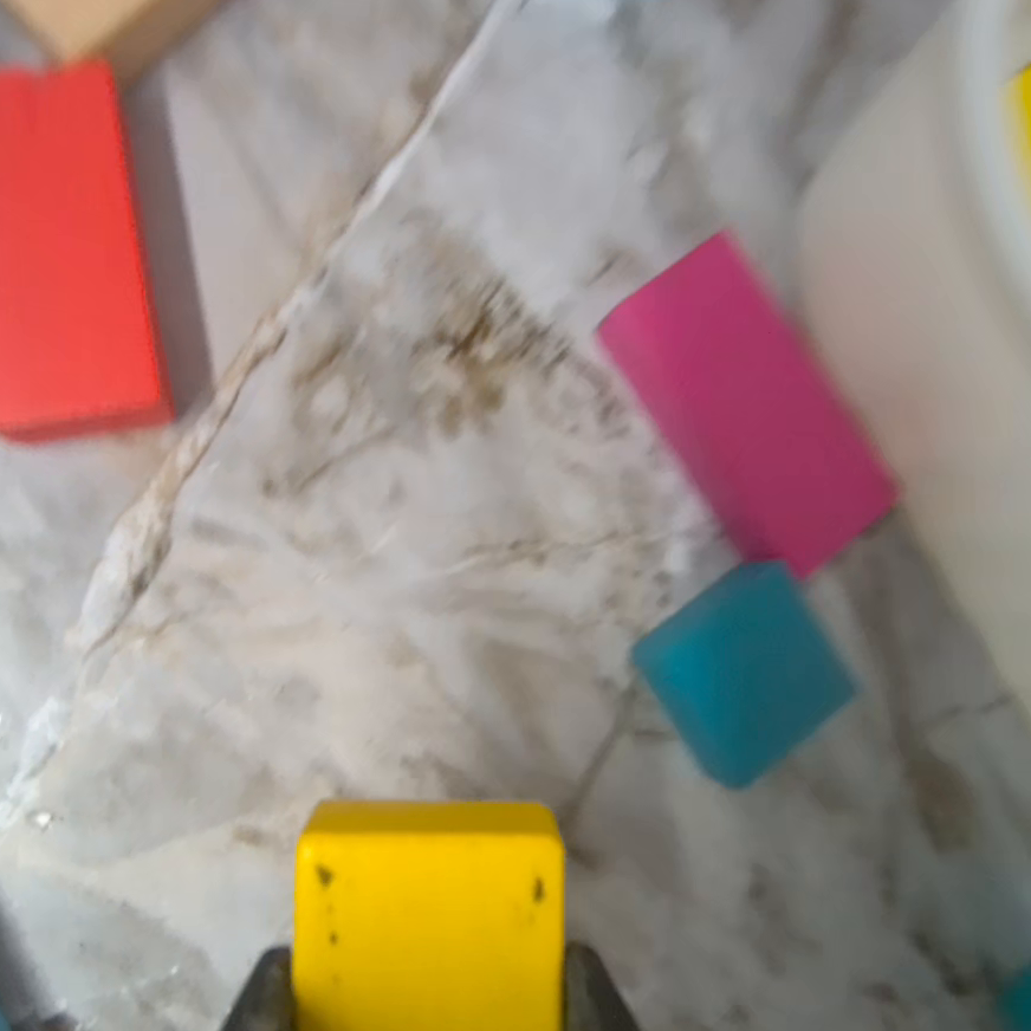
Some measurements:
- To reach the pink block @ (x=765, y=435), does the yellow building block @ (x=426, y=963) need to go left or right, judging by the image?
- right
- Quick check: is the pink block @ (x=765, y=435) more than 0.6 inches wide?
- yes
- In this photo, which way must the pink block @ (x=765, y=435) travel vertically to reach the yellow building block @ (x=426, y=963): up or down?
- down
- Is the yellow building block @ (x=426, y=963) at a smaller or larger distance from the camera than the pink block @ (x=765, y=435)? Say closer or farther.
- closer
